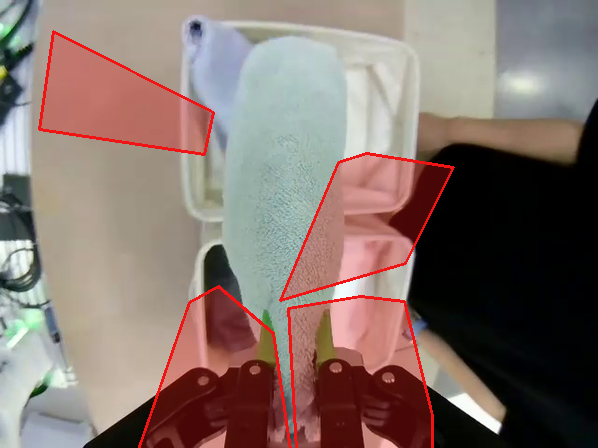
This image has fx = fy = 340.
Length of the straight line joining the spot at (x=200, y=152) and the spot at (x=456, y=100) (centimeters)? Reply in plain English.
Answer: That's roughly 151.2 cm.
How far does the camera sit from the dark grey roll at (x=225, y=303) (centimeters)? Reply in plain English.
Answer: Its depth is about 46.1 cm.
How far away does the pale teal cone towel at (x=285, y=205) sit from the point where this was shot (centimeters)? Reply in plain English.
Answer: It's 15.1 cm away.
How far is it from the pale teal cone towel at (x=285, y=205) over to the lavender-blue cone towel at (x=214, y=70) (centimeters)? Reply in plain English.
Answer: It comes to 20.0 cm.
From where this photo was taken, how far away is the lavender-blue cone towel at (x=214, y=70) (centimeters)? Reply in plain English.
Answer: Approximately 27.8 cm.
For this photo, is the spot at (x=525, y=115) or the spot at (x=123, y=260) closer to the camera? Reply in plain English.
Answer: That's the spot at (x=123, y=260).
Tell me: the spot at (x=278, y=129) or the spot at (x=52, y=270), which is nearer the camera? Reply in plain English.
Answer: The spot at (x=278, y=129) is nearer the lens.
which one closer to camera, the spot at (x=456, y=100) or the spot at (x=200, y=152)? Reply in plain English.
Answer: It's the spot at (x=200, y=152).
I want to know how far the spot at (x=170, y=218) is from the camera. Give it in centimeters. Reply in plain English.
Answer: Its depth is about 48.5 cm.
